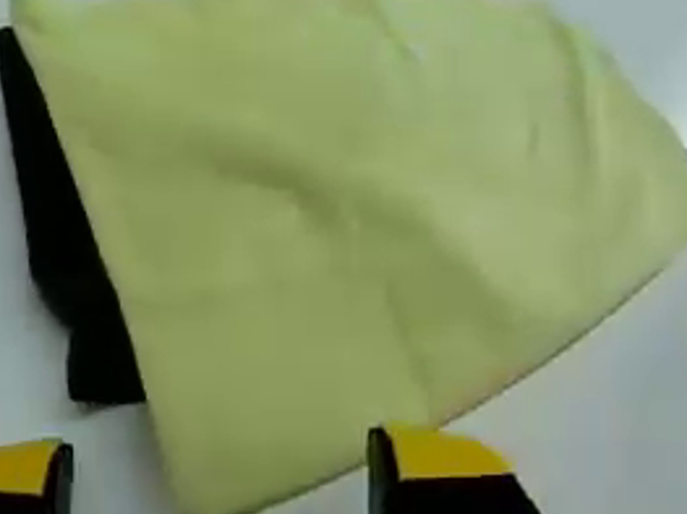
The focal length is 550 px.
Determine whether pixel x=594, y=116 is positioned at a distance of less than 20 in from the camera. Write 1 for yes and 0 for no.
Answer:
1
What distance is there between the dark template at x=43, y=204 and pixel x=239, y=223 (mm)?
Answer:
60 mm
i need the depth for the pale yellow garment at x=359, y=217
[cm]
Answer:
19.2 cm
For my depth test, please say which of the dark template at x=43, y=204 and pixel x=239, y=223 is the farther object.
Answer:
Pixel x=239, y=223
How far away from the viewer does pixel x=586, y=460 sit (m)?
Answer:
0.189 m
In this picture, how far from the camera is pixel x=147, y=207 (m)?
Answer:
0.154 m
